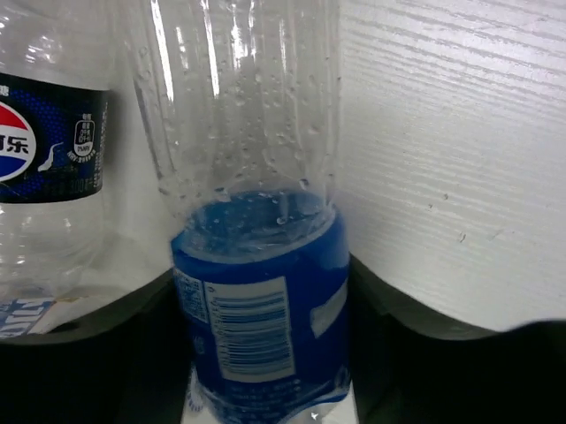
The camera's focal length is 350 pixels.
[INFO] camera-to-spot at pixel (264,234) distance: 0.10 metres
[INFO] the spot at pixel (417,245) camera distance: 0.14 metres
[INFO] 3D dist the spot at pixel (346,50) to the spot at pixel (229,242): 0.08 metres
